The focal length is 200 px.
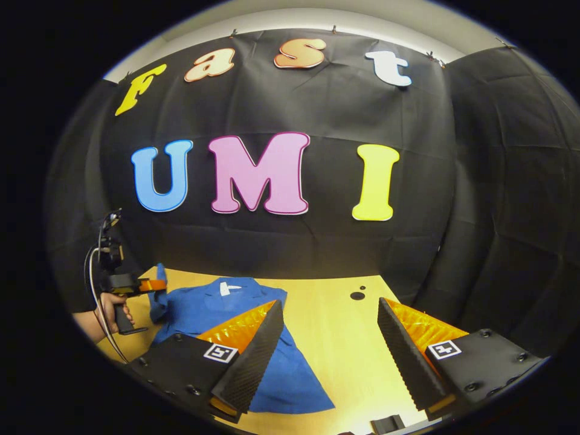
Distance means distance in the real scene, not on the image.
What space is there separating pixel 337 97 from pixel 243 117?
0.357m

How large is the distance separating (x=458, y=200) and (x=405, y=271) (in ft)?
1.538

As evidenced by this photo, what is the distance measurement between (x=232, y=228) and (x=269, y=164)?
29.7cm

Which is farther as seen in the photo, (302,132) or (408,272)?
(408,272)

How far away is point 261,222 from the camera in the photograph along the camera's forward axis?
0.701 m

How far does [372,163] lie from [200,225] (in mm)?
709

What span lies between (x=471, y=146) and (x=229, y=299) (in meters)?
1.276

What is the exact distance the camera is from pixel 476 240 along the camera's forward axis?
0.524 meters

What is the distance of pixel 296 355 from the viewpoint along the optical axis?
1.187 ft

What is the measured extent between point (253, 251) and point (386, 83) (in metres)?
0.990

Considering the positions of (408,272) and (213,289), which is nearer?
(213,289)

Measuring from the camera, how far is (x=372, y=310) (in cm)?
52.3

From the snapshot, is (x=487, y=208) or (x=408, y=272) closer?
(x=487, y=208)

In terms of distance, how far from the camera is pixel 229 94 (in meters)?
0.582

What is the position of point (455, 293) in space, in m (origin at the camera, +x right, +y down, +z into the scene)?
(0.730, 0.398, 0.562)

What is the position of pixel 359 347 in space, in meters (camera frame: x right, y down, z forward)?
(0.162, 0.389, 0.370)

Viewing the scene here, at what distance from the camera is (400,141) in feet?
2.021

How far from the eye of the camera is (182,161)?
64.6cm

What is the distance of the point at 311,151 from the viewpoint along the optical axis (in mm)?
627

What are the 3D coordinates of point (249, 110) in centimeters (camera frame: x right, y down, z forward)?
(-17.0, -44.2, 59.7)

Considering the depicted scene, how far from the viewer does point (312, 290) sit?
0.686 meters
